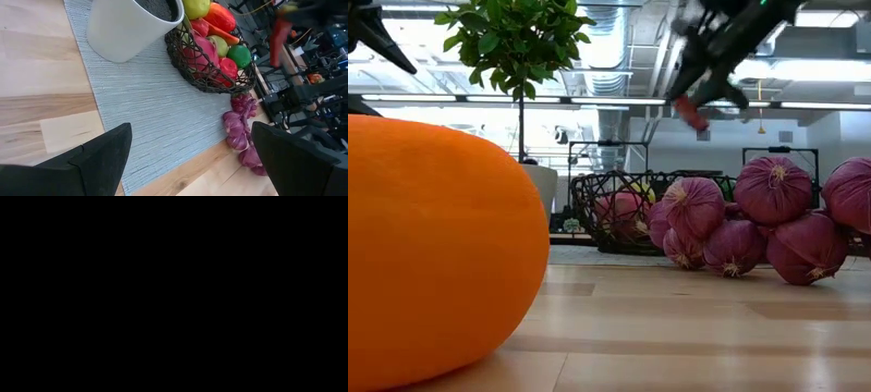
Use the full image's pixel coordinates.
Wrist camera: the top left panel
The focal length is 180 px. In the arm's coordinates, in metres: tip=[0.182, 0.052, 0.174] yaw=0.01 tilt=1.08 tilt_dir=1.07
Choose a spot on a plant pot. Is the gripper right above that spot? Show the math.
Plant pot: pixel (128, 27)
Going straight down, the gripper lands at: (89, 168)
Gap right in the picture ~ -0.019 m, ignoring height (the point only appears right of the landing spot because of the viewpoint)
Gap up in the picture ~ 0.170 m
Picture right, in the arm's axes = (cos(yaw), sin(yaw)) = (cos(0.01), sin(0.01)) = (1.000, 0.010)
Picture up, in the arm's axes = (-sin(yaw), cos(yaw)) = (-0.010, 1.000)
Move = gap right * picture right + gap up * picture up = -0.019 * (1.000, 0.010) + 0.170 * (-0.010, 1.000) = (-0.021, 0.170) m
New position = tip + move = (0.182, 0.052) + (-0.021, 0.170) = (0.161, 0.222) m
Distance to move = sqrt((-0.021)**2 + 0.170**2) = 0.171 m
Lined up (within 0.02 m)? 0.171 >= 0.02, so no
